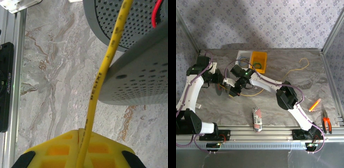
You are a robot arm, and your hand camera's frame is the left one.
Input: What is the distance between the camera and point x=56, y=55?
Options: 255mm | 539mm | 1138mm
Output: 255mm
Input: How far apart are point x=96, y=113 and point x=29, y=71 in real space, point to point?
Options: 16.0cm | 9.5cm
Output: 16.0cm
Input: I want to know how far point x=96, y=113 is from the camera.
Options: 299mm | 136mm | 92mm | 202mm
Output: 202mm
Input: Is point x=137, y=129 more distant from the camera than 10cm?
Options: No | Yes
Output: Yes
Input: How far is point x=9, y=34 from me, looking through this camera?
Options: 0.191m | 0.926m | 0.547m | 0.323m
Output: 0.323m
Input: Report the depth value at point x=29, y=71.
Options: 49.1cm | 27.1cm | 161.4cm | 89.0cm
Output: 27.1cm
